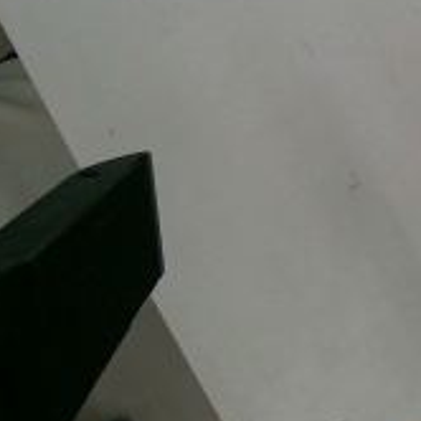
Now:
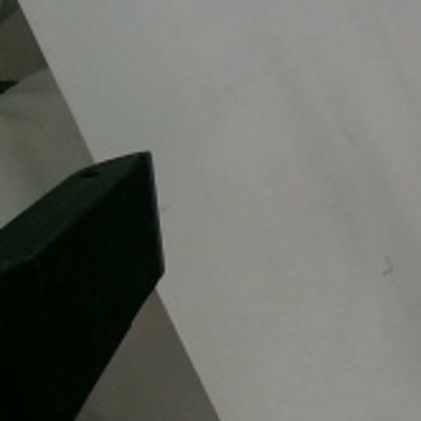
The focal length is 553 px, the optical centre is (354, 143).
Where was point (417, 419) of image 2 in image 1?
[391, 340]
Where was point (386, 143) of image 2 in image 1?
[346, 50]
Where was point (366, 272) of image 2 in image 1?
[330, 188]
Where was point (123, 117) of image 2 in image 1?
[62, 36]
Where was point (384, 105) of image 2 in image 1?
[342, 10]
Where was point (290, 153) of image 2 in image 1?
[243, 66]
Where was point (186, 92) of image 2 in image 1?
[129, 6]
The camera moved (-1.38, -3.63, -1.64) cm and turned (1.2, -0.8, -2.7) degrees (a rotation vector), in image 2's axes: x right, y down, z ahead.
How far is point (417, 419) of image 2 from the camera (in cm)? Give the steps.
Same point in image 1: (391, 340)
Lens distortion: small
With the camera's turn undone = (391, 340) rotated by (-1.2, 0.8, 2.7) degrees = (389, 355)
Parallax in y = 355 - 419 = -64 px
Pixels from centre = 355 - 143 = 212 px
Depth = (focal length * move down - pixels from centre * move ahead) / parallax = (553 * (-3.63) - 212 * (-1.64)) / (-64) = (-2007.39 - (-347.68)) / (-64) = -1659.71 / (-64) = 25.9 cm
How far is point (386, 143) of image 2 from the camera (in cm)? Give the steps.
Same point in image 1: (346, 50)
Lens distortion: small
With the camera's turn undone = (346, 50) rotated by (-1.2, 0.8, 2.7) degrees = (358, 62)
Parallax in y = 62 - 143 = -81 px
Pixels from centre = 62 - 143 = -81 px
Depth = (focal length * move down - pixels from centre * move ahead) / parallax = (553 * (-3.63) - (-81) * (-1.64)) / (-81) = (-2007.39 - 132.84) / (-81) = -2140.23 / (-81) = 26.4 cm
